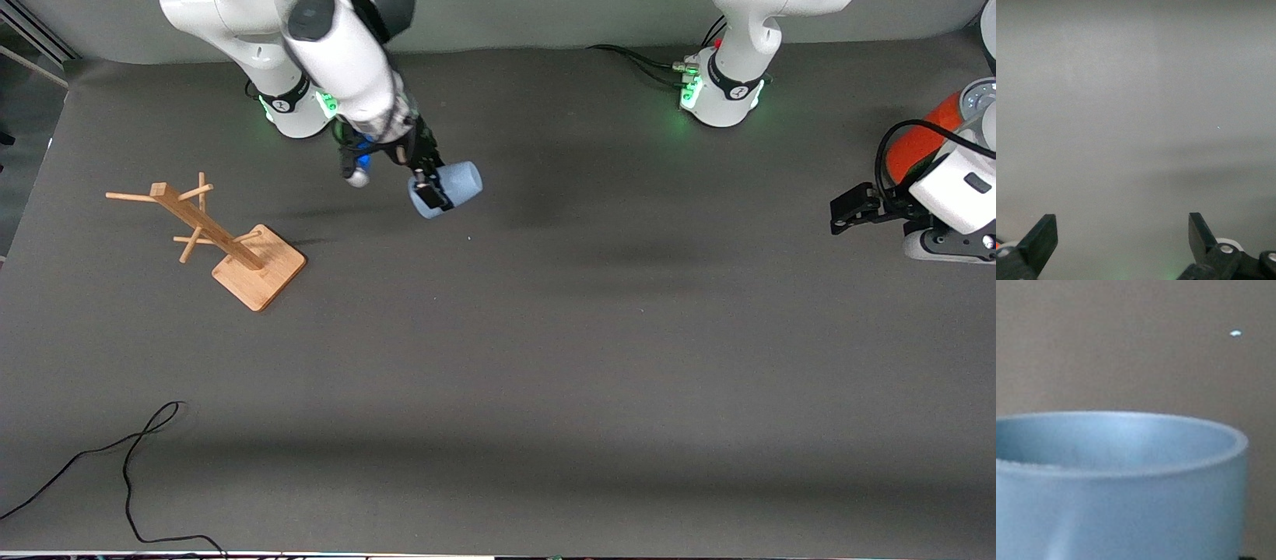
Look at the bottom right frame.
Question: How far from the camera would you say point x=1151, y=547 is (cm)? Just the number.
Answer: 11.6

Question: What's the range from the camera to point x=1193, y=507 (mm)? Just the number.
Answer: 121

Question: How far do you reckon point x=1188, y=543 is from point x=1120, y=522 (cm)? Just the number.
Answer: 1.9

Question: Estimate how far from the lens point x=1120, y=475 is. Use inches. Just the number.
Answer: 4.3

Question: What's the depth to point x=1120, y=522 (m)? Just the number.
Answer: 0.112

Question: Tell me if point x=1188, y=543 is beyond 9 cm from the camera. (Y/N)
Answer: Y

